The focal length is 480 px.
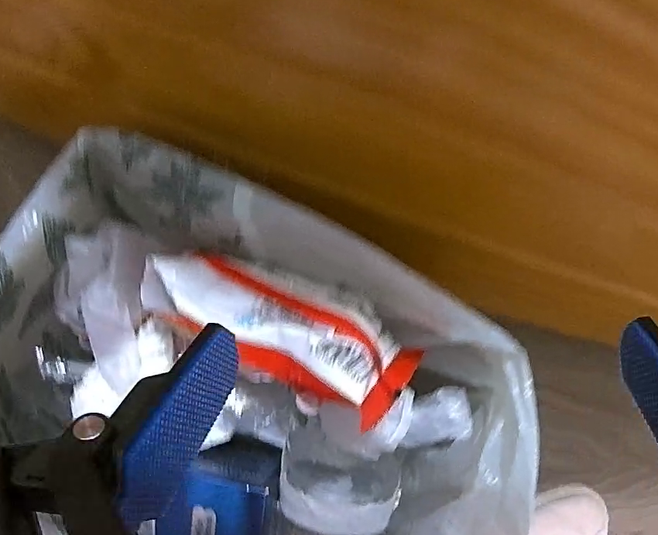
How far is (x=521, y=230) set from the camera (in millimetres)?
228

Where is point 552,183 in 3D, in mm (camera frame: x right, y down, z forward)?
(94, -34, 184)

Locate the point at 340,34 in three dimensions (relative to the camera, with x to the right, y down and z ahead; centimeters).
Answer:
(0.2, -7.9, 15.1)

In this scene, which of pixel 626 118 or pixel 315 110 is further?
pixel 315 110

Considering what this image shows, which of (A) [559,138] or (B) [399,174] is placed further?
(B) [399,174]

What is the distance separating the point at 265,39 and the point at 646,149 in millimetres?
150

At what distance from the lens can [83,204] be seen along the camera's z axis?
0.235 meters

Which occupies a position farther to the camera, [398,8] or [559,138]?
[559,138]

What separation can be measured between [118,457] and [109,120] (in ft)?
0.853

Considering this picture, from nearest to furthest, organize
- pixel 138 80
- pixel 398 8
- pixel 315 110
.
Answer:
pixel 398 8
pixel 315 110
pixel 138 80

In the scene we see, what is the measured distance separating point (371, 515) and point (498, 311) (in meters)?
0.189

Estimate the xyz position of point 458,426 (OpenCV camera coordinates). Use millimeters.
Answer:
(60, 80, 221)

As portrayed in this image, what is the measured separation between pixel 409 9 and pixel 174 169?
143mm

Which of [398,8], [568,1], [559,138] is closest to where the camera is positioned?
[568,1]

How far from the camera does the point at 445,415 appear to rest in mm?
223

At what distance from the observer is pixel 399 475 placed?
0.777 ft

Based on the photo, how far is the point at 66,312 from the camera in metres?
0.244

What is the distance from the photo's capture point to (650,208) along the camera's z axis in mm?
174

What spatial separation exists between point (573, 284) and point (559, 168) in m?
0.121

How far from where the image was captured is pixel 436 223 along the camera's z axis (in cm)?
24.9

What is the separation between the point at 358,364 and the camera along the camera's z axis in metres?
0.201

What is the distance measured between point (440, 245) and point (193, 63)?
0.548 feet

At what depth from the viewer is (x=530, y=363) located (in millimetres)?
404
